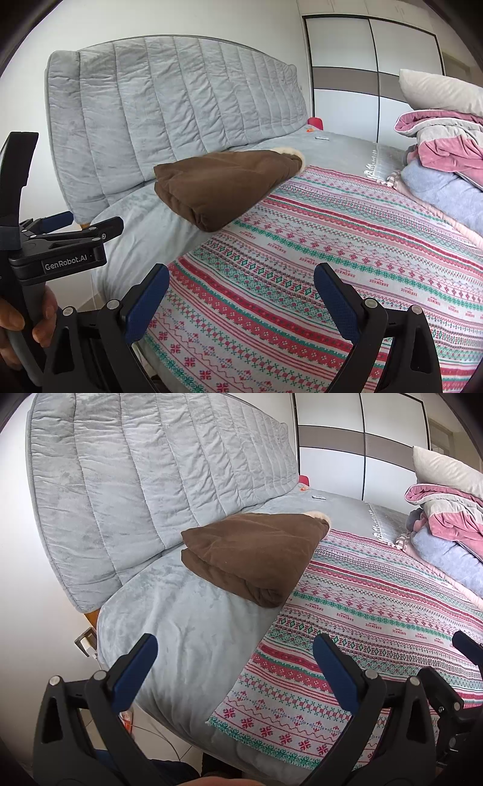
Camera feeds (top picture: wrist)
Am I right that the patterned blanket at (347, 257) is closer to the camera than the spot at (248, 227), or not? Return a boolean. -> True
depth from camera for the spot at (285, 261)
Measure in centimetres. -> 33.4 centimetres.
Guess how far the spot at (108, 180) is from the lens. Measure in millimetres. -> 431 millimetres.
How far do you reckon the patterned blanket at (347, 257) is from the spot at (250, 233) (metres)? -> 0.220 metres.
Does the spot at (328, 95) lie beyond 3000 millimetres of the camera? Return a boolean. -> False
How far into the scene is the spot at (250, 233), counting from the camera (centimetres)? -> 41.3 centimetres.
